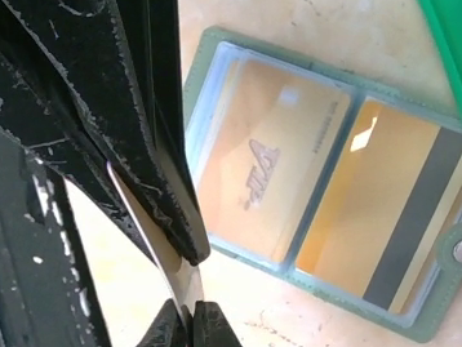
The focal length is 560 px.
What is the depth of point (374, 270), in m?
0.266
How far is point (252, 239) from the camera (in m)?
0.284
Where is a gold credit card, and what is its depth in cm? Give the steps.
Pixel: (279, 114)
Edge pixels: (227, 242), (295, 73)
Apparent size = √((295 - 227)² + (242 - 73)²) = 182 px
True size ≈ 8.9 cm
Depth = focal length × true size / apparent size = 560 × 8.9 / 182 = 27.4 cm
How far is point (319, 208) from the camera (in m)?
0.270
